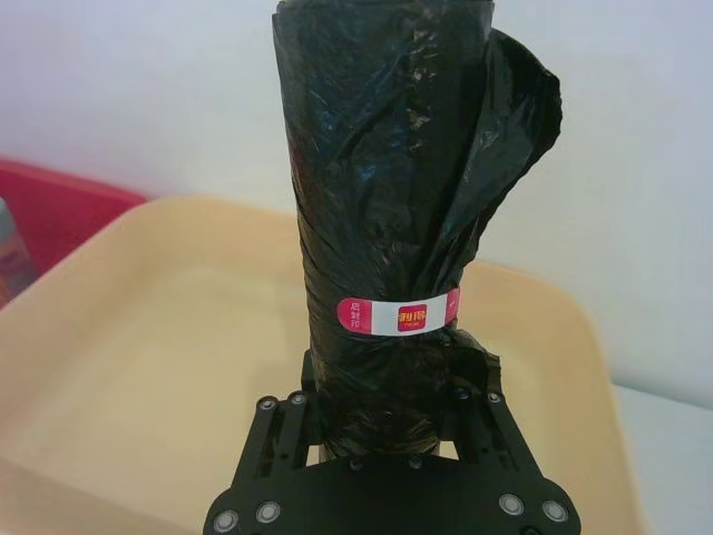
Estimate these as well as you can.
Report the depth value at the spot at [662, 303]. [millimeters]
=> Roughly 342 millimeters from the viewpoint.
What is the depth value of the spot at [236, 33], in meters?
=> That's 0.288 meters.
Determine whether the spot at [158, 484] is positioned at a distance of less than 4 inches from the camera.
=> no
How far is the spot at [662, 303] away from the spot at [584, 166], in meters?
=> The distance is about 0.140 meters.
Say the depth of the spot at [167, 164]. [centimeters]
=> The spot at [167, 164] sits about 36.2 centimeters away.
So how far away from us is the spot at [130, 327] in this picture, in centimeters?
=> About 34.4 centimeters.
